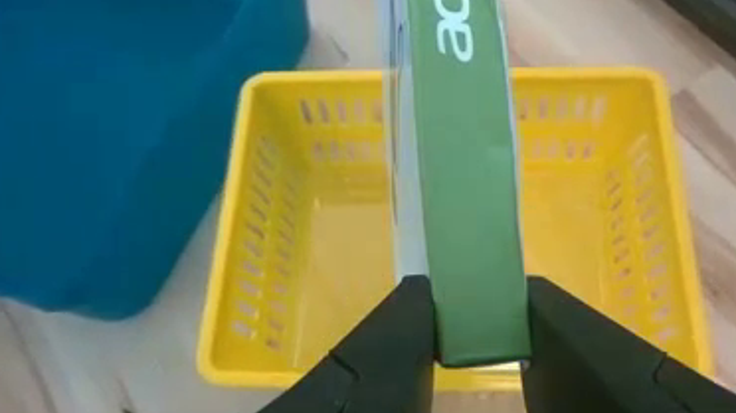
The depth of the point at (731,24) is 28.2 cm.
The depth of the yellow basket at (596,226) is 26.0 cm.
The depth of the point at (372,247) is 27.0 cm.
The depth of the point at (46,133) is 31.7 cm.
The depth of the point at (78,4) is 35.0 cm.
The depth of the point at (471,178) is 9.6 cm.
